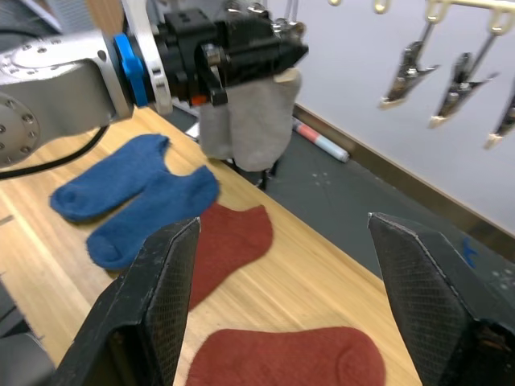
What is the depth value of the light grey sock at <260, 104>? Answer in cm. 38.2 centimeters
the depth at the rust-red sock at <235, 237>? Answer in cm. 42.8 centimeters
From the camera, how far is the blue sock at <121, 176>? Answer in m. 0.457 meters
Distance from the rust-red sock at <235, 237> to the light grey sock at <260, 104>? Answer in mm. 177 millimeters
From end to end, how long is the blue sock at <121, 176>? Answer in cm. 17.9 centimeters
